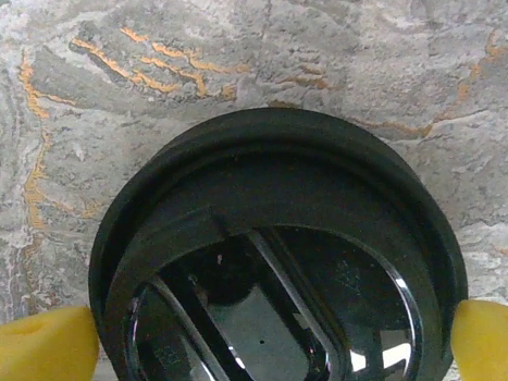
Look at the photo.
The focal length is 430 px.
Work out how much the end effector should move sideways and vertically to point at the black lid near (274, 282). I need it in centimeters. Reply in plain English. -> Move the gripper 0.0 centimetres left and 1.6 centimetres up.
Estimate the distance between the camera and the black lid near (274, 282). I need it in centimeters. Reply in plain English. -> 8.1 centimetres from the camera.
